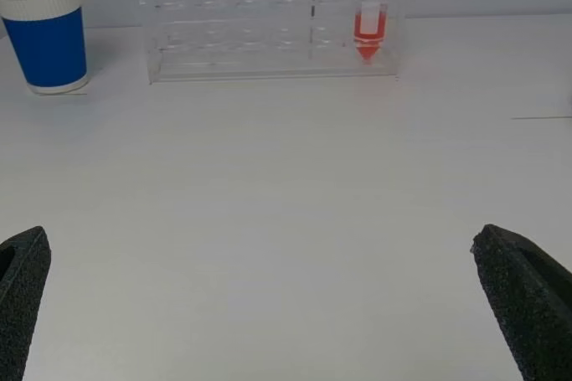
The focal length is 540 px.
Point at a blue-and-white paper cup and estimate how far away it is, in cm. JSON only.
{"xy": [43, 30], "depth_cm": 47.4}
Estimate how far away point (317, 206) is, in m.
0.360
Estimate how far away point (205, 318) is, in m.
0.286
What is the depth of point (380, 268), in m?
0.311
